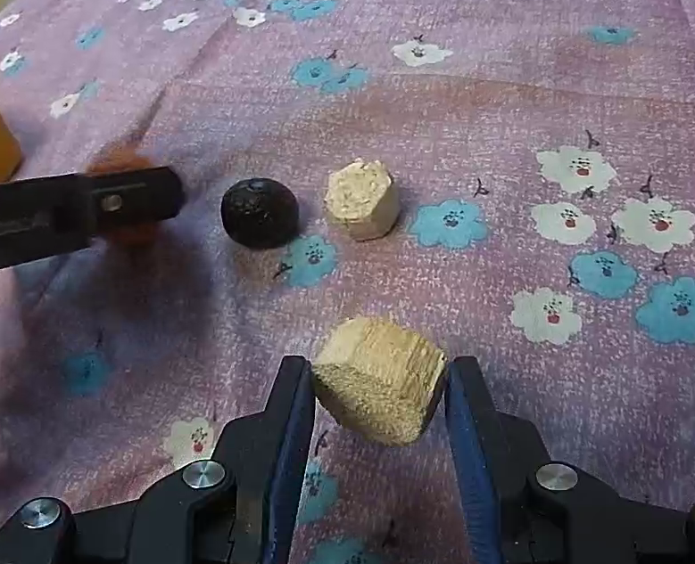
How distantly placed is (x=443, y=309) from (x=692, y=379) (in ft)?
0.245

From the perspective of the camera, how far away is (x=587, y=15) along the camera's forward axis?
223mm

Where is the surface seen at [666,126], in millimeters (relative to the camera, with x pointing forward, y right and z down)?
(174, 119, -56)

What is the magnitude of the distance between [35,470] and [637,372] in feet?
0.619

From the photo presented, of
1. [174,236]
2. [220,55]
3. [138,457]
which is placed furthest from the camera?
[220,55]

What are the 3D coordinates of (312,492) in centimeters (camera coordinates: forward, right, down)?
(13.5, -0.9, 5.5)

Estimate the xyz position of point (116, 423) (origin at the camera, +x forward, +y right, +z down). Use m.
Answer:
(0.161, -0.074, 0.046)

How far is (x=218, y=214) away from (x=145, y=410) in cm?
7.8

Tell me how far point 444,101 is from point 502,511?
16.9cm

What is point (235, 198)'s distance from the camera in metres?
0.177

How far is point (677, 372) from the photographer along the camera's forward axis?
12.8 centimetres

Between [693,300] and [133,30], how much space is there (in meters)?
0.361

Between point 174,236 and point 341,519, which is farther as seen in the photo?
point 174,236

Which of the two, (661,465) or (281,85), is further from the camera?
(281,85)

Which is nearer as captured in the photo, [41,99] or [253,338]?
[253,338]

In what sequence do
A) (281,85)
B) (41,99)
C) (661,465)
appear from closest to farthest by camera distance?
(661,465), (281,85), (41,99)

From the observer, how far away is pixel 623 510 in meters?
0.067

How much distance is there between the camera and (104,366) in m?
0.175

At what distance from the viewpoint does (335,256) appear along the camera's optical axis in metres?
0.177

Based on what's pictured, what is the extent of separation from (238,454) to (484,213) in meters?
0.117

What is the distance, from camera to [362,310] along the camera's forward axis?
164 mm

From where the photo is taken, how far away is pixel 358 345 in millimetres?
113

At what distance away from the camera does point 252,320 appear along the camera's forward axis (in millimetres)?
171
